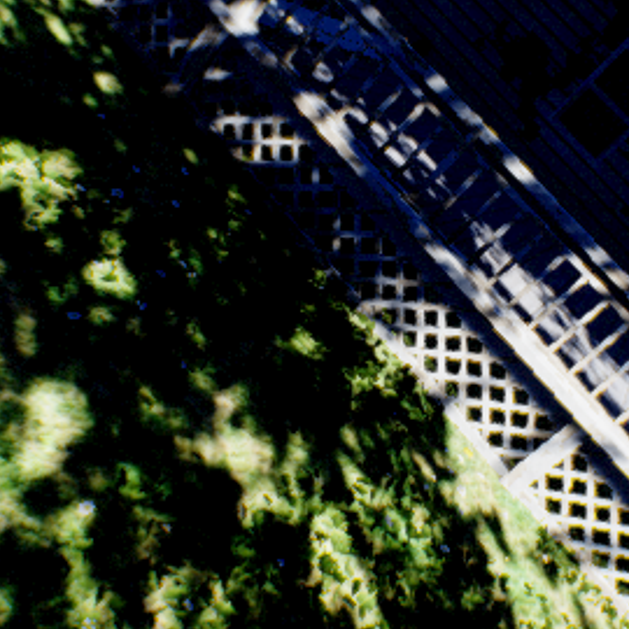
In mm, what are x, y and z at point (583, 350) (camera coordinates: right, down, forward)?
(2810, 364, 7433)

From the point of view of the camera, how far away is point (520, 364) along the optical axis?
6.46m

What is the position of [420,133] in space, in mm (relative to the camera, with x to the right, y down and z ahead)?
(1347, -2261, 9014)

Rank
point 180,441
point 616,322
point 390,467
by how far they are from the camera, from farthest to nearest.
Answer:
point 616,322
point 390,467
point 180,441

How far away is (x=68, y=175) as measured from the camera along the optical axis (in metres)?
5.72

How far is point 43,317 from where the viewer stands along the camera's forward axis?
15.3 ft

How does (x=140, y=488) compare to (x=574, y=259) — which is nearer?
(x=140, y=488)

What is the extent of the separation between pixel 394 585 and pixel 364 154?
3.70m

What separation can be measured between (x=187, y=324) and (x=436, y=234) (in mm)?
2407

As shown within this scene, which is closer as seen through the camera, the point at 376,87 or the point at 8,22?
the point at 8,22

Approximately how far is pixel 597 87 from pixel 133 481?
8746mm

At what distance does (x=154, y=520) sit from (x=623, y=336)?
674cm

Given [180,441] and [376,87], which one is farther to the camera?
[376,87]

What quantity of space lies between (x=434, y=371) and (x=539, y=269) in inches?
83.5

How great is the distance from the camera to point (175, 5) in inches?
312

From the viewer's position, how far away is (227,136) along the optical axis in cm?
789

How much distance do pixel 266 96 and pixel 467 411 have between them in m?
3.60

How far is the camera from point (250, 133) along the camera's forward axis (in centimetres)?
830

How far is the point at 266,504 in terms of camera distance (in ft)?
15.6

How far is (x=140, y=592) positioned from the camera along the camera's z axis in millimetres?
3865

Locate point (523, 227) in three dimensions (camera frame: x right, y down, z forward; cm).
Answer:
(271, -114, 925)

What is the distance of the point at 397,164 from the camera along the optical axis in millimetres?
7563

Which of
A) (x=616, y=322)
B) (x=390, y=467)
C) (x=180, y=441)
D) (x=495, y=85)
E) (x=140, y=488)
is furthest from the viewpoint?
(x=495, y=85)
